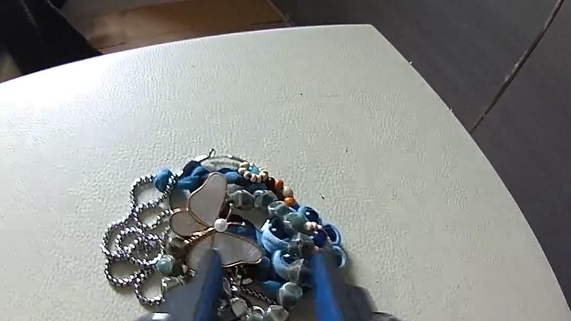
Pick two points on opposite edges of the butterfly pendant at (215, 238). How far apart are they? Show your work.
Actual size ≈ 3.3 cm
Edges: (192, 192), (229, 266)
Size in pixels = √((229 - 192)² + (266 - 192)²) = 83 px
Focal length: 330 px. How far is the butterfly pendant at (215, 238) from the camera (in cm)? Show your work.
Distance from the camera = focal length · actual size / size in pixels = 330 · 3.3 / 83 = 13.1 cm
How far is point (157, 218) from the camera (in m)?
0.143
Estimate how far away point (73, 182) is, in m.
0.146
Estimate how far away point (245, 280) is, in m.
0.127
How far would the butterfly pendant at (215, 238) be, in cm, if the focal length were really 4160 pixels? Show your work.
Distance from the camera = focal length · actual size / size in pixels = 4160 · 3.3 / 83 = 165.4 cm
